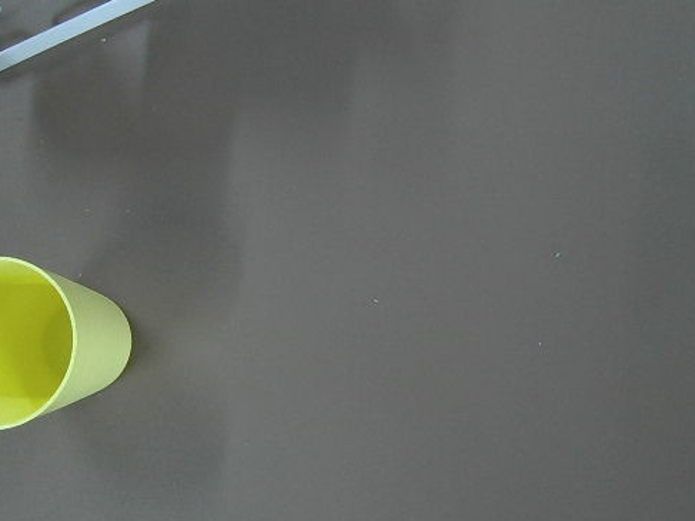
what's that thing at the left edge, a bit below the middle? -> it's a yellow cup, partly cut off by the edge of the picture.
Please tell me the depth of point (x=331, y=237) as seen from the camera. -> About 14.4 in from the camera.
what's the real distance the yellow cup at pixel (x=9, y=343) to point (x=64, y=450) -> About 2.7 in apart.
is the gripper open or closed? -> can't tell, no jaws clearly visible
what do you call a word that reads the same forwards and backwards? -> it's called a palindrome, like 'level'.
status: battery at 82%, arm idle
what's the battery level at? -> the battery is at 82%.
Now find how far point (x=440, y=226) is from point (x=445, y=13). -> 4.7 in or so.
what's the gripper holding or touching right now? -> no gripper is clearly visible in the photo, so i can't see it holding or touching anything.
